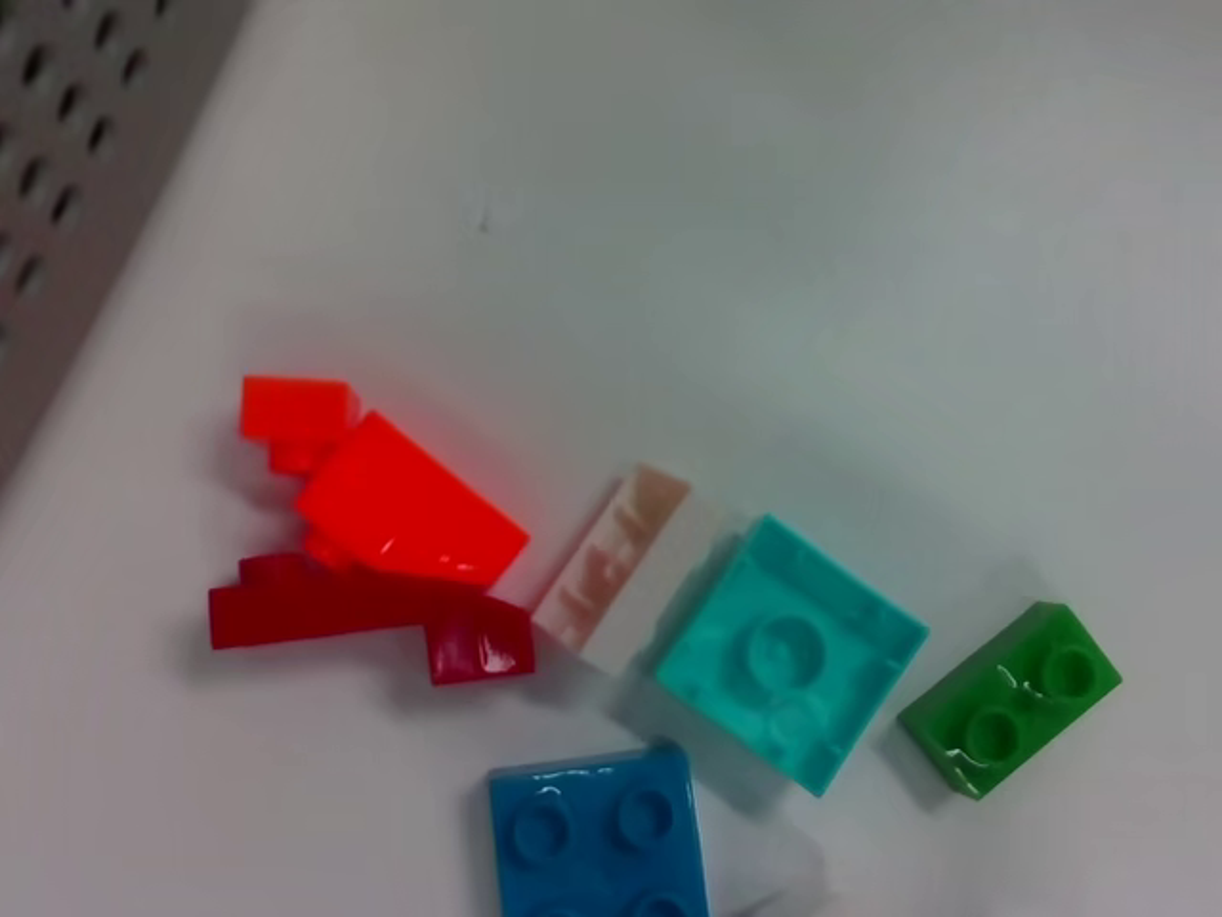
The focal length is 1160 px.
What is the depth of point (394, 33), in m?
0.197
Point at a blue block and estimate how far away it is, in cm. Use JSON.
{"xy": [596, 833], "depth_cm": 17.8}
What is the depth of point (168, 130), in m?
0.172
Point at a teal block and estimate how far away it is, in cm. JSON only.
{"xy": [793, 652], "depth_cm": 18.4}
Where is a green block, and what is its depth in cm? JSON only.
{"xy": [1011, 698], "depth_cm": 18.6}
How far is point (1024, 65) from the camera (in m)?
0.206
